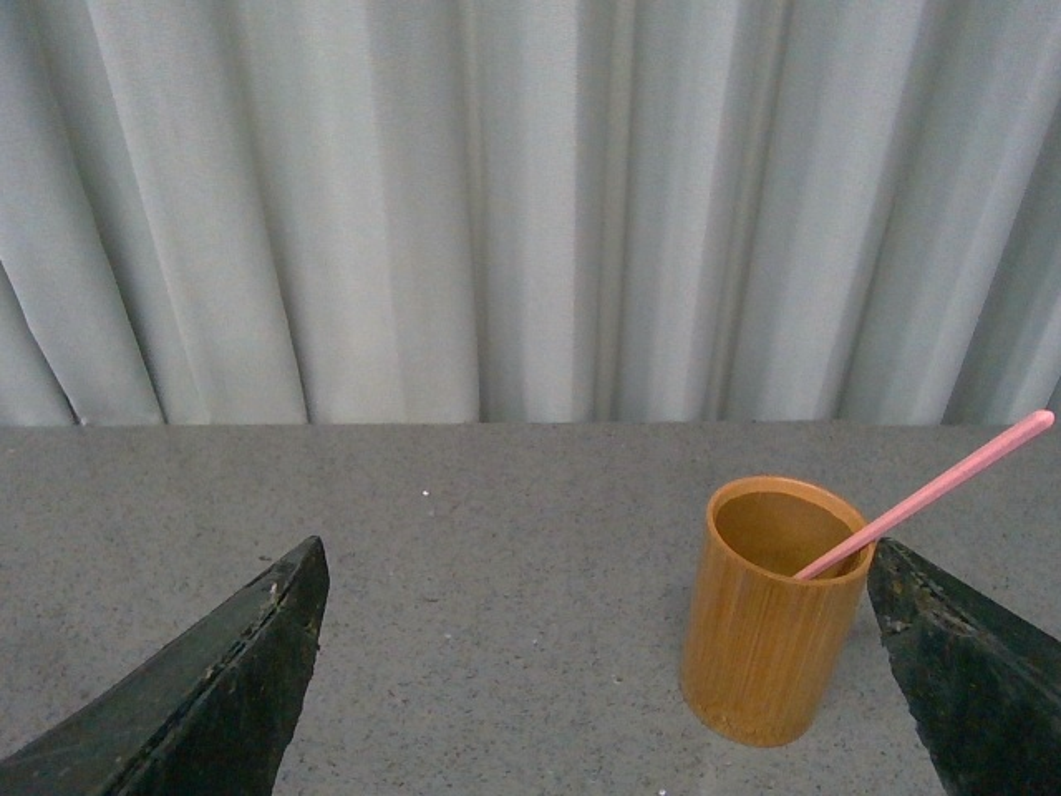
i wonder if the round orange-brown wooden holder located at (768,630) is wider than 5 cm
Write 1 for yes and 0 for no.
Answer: 1
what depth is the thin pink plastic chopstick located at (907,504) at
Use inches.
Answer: Around 12.1 in.
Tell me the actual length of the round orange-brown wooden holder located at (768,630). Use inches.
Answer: Estimated 5.8 in.
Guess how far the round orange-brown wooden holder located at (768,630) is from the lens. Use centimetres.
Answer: I'd say 32.4 cm.
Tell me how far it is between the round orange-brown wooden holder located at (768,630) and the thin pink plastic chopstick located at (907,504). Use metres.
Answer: 0.089 m or so.
